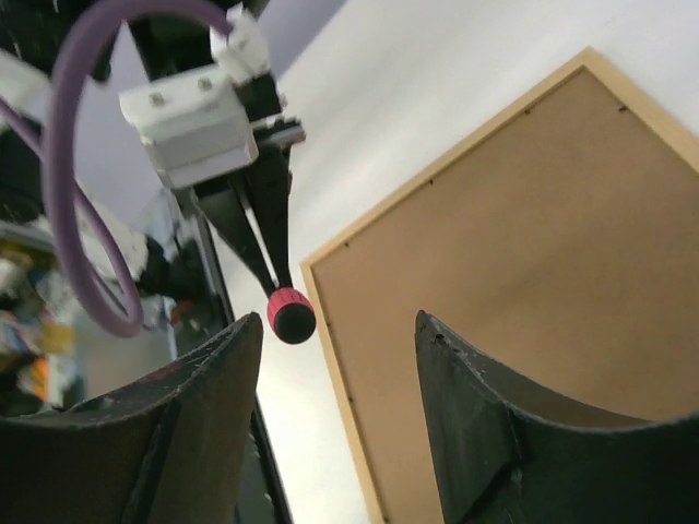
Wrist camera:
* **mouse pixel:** not in the image
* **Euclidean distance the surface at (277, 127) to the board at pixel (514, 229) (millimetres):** 283
